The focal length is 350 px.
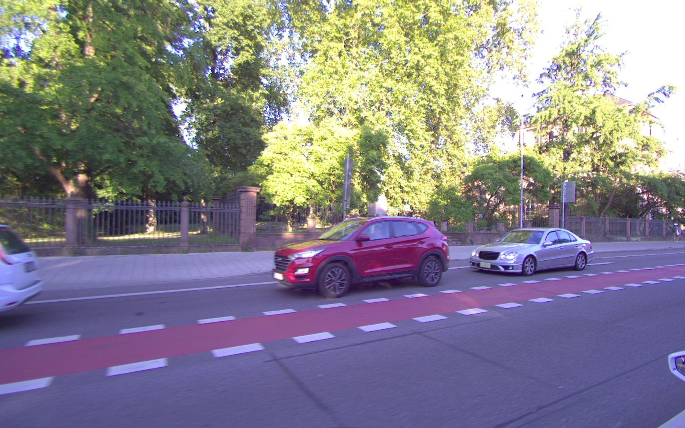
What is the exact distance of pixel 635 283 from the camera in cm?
870

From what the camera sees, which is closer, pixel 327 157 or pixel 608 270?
pixel 608 270

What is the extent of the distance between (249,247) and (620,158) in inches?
1249

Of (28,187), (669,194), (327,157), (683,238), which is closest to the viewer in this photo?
(327,157)

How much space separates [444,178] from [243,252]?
36.9 m

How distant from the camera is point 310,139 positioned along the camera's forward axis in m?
18.3

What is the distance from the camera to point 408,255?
8.17m

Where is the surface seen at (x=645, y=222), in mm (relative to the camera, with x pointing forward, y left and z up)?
(37917, -32383, -652)

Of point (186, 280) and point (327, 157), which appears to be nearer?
point (186, 280)

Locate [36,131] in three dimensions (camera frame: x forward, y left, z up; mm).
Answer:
(11083, 9743, 2589)

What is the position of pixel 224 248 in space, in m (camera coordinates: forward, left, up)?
(14.95, 5.12, -1.32)

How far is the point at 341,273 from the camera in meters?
7.31

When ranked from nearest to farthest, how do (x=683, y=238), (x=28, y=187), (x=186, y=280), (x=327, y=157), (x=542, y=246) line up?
(x=186, y=280) → (x=542, y=246) → (x=327, y=157) → (x=28, y=187) → (x=683, y=238)

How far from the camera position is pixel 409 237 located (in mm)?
8230

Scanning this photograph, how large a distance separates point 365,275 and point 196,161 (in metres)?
12.2

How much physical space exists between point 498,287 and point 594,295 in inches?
72.8

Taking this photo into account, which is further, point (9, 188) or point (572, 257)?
point (9, 188)

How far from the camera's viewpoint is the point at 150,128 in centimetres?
1342

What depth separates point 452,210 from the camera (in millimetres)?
26169

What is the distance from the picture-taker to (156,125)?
1601 cm

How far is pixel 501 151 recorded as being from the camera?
27.5 meters

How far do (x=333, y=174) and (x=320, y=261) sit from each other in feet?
32.7

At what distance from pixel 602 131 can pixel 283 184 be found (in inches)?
998
